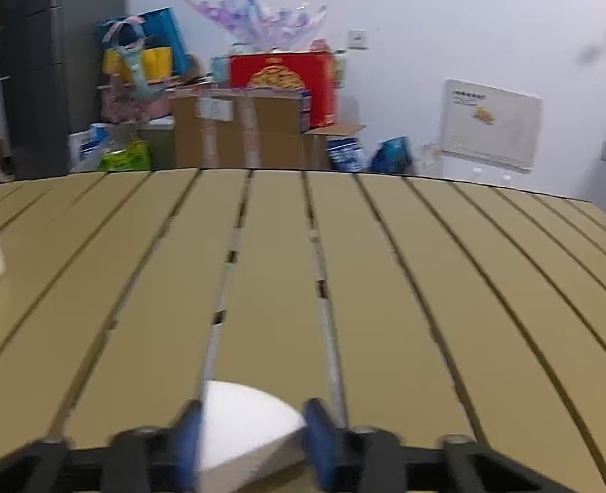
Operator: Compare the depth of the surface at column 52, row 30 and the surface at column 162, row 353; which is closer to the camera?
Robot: The surface at column 162, row 353, it seems.
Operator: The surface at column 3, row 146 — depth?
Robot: 230 centimetres from the camera.
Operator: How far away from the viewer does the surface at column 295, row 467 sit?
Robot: I'd estimate 13 centimetres.
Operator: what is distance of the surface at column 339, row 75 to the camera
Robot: Looks like 178 centimetres.
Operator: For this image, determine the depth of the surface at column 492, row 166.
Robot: The camera is 178 centimetres from the surface at column 492, row 166.
